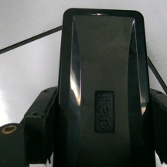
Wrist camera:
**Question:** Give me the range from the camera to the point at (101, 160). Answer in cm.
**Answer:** 6.9

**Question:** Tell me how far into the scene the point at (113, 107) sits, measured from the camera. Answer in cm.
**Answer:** 7.5

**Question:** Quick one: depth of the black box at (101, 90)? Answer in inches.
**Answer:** 3.0

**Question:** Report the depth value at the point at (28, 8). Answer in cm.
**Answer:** 14.3

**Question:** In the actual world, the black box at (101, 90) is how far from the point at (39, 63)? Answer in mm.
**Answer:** 65

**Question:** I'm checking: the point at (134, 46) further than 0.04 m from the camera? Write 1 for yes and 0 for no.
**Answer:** 1

